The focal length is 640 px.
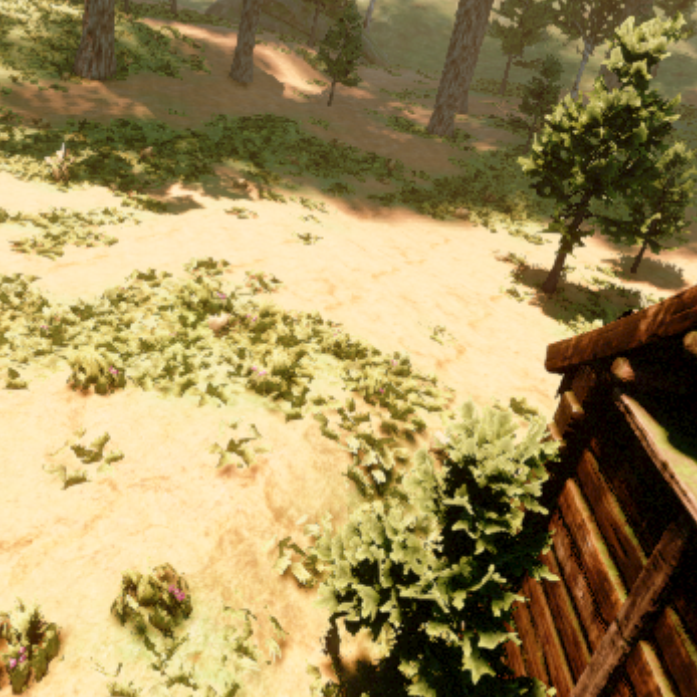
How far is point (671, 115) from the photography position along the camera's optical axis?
13.2 m

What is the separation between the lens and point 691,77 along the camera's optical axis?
37441 millimetres

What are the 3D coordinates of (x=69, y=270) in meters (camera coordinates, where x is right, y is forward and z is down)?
(-4.79, 10.72, -1.37)

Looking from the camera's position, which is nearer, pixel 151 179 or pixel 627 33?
pixel 627 33

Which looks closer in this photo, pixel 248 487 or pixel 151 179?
pixel 248 487

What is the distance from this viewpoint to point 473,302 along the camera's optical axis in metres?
13.6

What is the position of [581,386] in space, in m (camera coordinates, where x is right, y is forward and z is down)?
(2.08, 5.94, 0.32)

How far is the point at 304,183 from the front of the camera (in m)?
18.2

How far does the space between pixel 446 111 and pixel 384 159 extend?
182 inches

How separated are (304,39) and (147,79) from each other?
540 inches

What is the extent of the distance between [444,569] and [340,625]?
2.65 metres

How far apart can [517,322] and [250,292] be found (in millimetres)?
5740

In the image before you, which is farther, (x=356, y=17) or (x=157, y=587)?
(x=356, y=17)

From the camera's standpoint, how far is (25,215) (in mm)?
12249

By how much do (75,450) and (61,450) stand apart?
15cm

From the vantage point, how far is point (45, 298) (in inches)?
373

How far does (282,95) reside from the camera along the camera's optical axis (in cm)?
2378

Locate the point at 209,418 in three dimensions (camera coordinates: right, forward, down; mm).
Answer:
(-1724, 7977, 839)

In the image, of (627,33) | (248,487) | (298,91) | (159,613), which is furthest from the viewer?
(298,91)

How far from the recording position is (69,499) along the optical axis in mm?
6769

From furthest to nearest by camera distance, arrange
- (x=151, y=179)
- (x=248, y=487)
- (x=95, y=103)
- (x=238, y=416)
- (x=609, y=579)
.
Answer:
(x=95, y=103) → (x=151, y=179) → (x=238, y=416) → (x=248, y=487) → (x=609, y=579)

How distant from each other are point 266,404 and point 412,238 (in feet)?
32.0

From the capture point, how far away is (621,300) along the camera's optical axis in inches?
641
